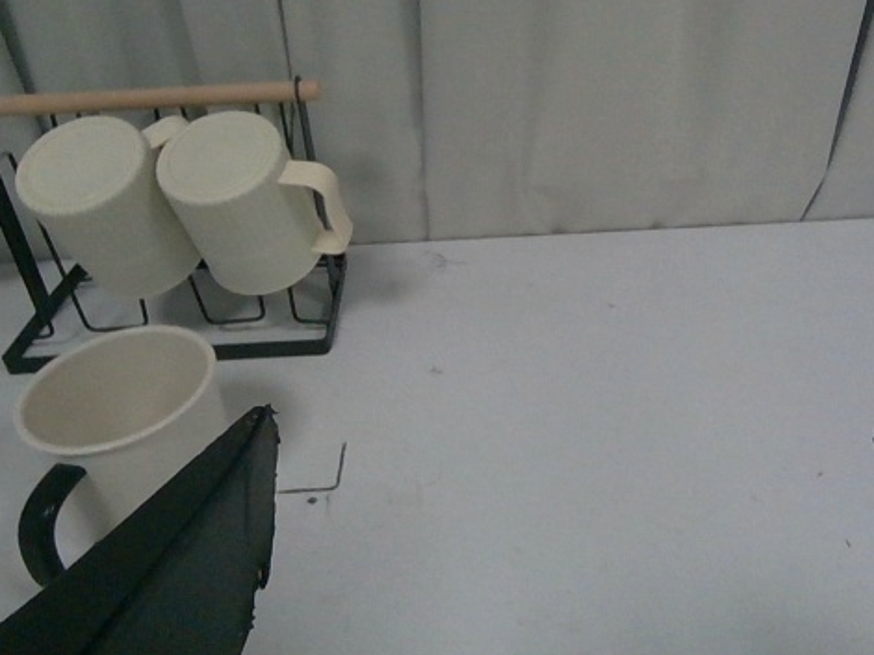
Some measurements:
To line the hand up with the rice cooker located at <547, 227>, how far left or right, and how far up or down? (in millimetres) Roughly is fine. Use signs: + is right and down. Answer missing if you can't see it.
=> missing
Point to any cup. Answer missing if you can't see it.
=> <119, 412>
